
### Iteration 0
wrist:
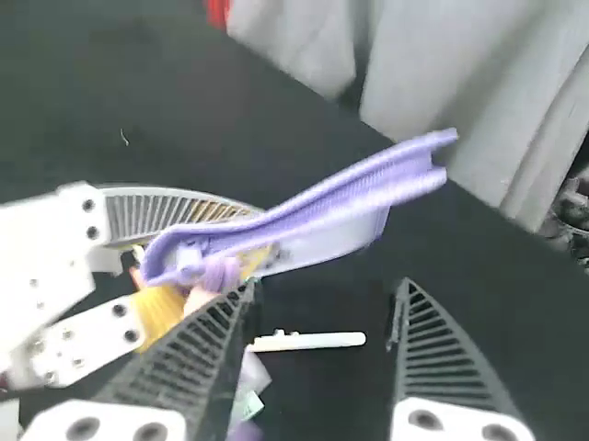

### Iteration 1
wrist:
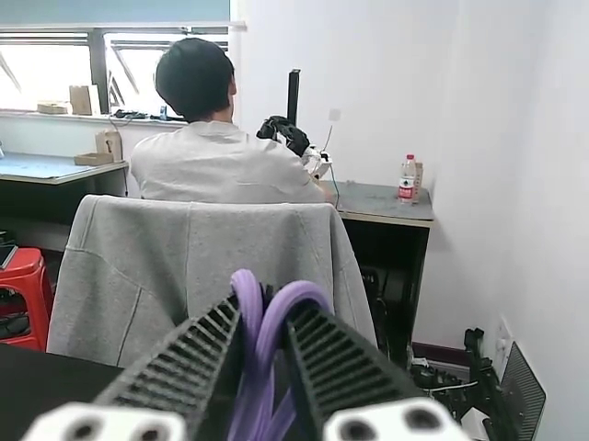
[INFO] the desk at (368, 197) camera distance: 1.97 meters
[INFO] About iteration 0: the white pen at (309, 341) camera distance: 0.37 meters
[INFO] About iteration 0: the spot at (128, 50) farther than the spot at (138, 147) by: 0.11 meters
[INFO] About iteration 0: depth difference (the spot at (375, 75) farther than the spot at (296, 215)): 0.50 meters
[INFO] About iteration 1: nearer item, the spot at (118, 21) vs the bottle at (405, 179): the bottle at (405, 179)
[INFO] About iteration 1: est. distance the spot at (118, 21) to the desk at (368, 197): 1.92 meters
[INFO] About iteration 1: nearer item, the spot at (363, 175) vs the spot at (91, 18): the spot at (363, 175)
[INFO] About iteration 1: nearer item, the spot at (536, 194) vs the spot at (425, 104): the spot at (536, 194)
